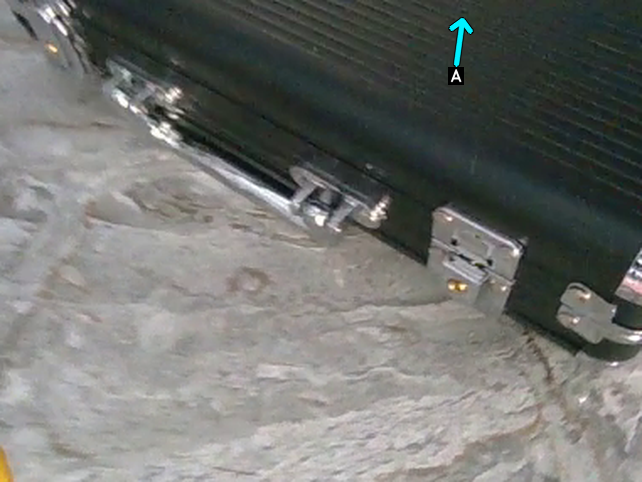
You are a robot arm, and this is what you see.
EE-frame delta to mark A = 42 millimeters to the right, 41 millimeters up, 147 millimeters forward
